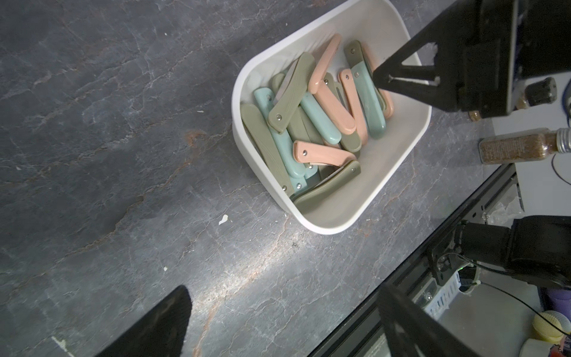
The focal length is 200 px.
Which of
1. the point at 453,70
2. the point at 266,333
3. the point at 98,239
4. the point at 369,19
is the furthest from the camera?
the point at 369,19

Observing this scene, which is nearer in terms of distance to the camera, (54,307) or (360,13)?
(54,307)

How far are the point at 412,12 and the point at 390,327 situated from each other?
46.6 cm

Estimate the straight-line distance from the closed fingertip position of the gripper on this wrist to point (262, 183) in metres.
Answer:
0.131

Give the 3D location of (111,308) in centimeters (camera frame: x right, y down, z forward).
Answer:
(-14.3, 10.0, 16.7)

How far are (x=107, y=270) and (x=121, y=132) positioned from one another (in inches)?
4.30

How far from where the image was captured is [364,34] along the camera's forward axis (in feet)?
0.863

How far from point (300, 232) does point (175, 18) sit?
0.810 ft

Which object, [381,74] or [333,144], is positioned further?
[333,144]

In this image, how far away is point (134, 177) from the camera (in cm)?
17.6

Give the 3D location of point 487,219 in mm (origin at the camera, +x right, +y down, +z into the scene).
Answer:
(428, 76, 417)

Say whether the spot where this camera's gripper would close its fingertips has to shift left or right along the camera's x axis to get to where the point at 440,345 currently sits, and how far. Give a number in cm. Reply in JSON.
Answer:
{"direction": "right", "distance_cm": 4.7}

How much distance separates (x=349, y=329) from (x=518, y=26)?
312mm

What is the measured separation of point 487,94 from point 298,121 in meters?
0.148

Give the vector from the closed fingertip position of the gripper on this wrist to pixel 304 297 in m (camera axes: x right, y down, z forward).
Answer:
(0.027, 0.083, 0.148)

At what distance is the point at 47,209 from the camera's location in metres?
0.152

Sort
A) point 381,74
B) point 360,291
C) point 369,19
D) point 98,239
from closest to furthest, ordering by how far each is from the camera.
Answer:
point 98,239 → point 381,74 → point 369,19 → point 360,291

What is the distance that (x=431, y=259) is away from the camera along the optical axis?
1.106 ft

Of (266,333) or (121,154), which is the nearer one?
(121,154)

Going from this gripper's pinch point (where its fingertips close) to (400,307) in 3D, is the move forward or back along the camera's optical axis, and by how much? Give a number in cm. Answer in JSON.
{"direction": "back", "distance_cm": 1.8}

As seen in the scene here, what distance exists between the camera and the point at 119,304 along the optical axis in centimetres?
16.9

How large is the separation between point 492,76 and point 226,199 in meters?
0.218

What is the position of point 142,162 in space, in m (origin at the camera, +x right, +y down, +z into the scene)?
(-0.126, -0.015, 0.179)

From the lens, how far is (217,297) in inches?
7.95

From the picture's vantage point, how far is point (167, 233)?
18.5 cm

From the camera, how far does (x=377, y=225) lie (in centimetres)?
29.9

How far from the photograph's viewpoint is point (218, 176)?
206 millimetres
